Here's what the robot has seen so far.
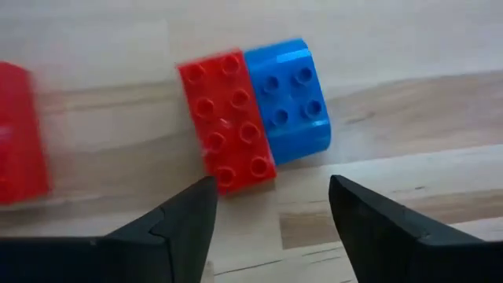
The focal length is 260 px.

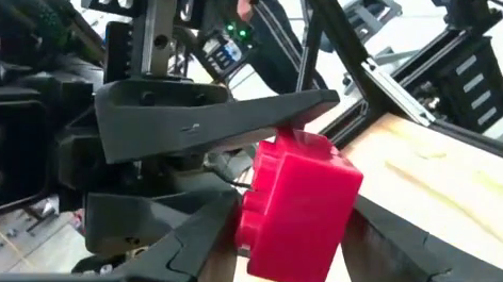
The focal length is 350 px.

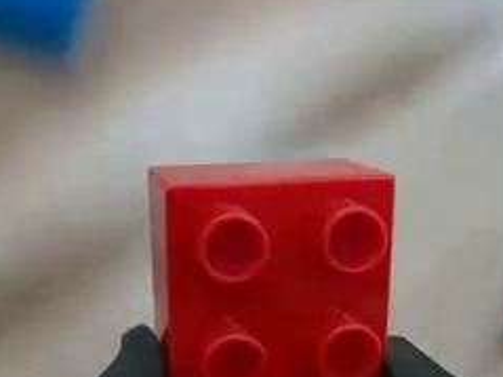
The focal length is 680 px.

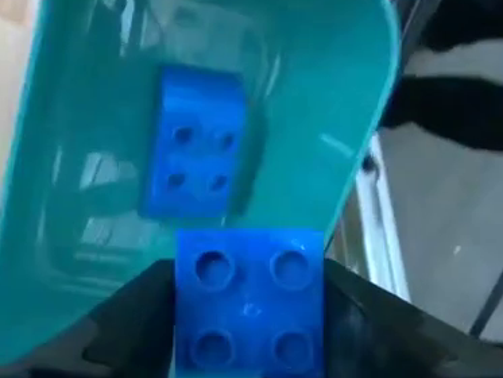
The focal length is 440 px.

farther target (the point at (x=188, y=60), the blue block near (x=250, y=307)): The point at (x=188, y=60)
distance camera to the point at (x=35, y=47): 0.123 m
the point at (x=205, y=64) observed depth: 0.173 m
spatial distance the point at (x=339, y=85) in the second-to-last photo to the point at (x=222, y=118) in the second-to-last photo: 0.045 m
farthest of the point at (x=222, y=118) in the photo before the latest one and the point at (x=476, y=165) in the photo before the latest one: The point at (x=476, y=165) in the photo before the latest one
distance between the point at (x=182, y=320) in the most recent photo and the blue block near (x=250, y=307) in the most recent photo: 0.014 m
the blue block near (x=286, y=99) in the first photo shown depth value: 0.115 m
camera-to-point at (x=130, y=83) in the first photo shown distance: 0.135 m
